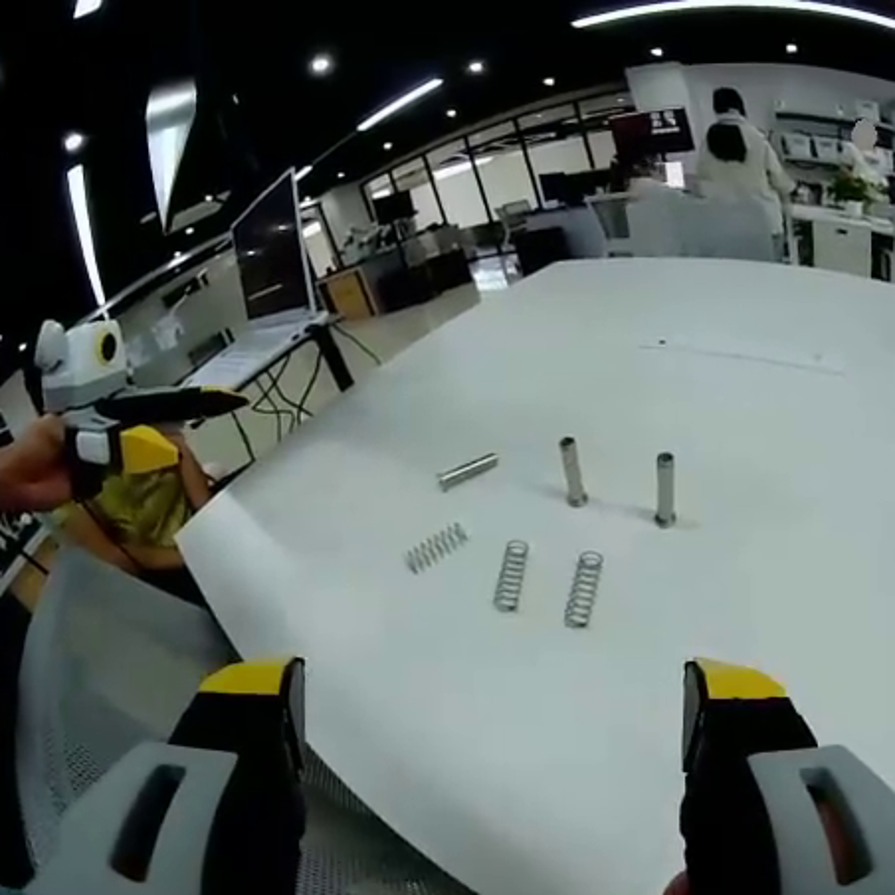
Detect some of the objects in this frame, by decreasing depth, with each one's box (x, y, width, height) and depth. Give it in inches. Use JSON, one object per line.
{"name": "white chair", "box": [495, 200, 38, 44], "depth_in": 182.0}
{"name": "black computer monitor", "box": [539, 172, 31, 34], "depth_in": 172.7}
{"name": "black computer monitor", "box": [568, 170, 44, 32], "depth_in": 169.6}
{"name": "black computer monitor", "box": [374, 192, 42, 34], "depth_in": 168.7}
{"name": "white chair", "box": [588, 194, 50, 63], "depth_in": 74.2}
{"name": "metal cylindrical pin", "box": [438, 453, 61, 38], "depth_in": 15.5}
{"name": "metal spring", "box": [404, 523, 65, 51], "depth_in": 13.2}
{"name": "metal cylindrical pin", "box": [560, 438, 28, 69], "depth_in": 12.7}
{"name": "metal spring", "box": [493, 541, 36, 71], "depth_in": 11.8}
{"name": "metal spring", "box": [564, 550, 40, 78], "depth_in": 10.2}
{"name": "metal cylindrical pin", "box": [655, 453, 20, 76], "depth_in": 9.9}

